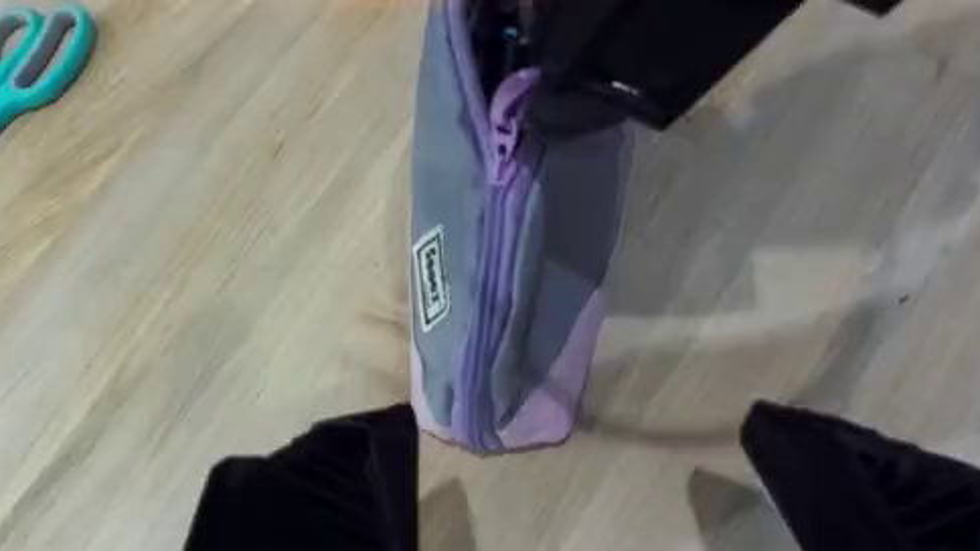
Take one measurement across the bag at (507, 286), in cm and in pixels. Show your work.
Actual size ≈ 14.6 cm
Edges: (491, 453), (528, 68)
Size in pixels = √((528 − 491)² + (453 − 68)²) = 387 px
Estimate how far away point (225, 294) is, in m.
0.378
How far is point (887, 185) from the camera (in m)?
0.329
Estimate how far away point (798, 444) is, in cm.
18.0
